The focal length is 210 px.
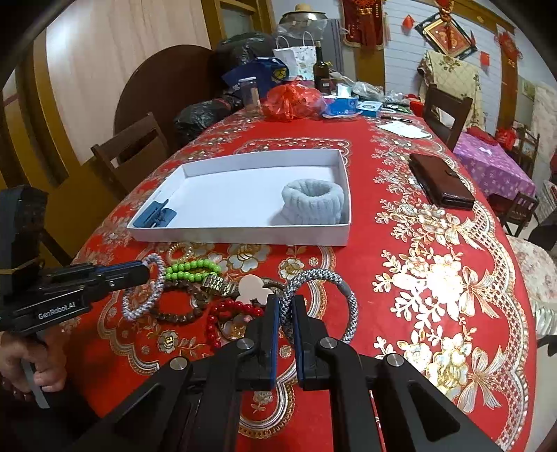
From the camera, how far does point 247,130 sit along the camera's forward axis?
2.049 ft

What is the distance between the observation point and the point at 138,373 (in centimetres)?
16.2

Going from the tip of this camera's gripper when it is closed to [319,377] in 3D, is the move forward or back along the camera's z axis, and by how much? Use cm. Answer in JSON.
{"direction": "back", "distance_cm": 6.7}

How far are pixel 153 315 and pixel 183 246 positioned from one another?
0.350 feet

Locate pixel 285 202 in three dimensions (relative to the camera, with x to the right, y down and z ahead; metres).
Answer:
(0.007, -0.054, 0.259)

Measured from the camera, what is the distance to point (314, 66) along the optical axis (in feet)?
2.33

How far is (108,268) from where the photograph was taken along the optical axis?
14.3 cm

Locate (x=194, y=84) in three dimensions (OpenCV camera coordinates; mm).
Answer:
(-564, -1075, 1035)

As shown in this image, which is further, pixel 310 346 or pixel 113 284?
pixel 113 284

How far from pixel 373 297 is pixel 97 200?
100.8 centimetres

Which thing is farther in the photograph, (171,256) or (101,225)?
(101,225)

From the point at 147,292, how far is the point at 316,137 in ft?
1.64

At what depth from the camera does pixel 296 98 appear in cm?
61.1

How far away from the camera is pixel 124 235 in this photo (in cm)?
33.4

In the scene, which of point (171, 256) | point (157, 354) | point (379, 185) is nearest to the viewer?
point (157, 354)

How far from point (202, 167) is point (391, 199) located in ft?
1.22

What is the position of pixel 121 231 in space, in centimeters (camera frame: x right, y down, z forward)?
(-31.8, -3.1, 34.5)

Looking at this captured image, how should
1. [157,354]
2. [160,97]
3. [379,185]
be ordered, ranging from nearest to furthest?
[157,354] → [379,185] → [160,97]

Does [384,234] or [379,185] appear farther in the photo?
[379,185]

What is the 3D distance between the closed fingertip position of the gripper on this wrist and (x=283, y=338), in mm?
67

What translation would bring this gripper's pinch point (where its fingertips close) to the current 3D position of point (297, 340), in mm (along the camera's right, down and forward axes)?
(6, 1, -48)

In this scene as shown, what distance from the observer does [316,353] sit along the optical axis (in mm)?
73

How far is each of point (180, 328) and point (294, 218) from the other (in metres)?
0.18

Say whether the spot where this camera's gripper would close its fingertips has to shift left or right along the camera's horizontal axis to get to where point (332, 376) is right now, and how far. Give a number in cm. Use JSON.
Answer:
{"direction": "right", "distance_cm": 1.7}

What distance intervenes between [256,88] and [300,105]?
239mm

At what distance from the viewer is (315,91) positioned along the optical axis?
647mm

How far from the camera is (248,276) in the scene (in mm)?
200
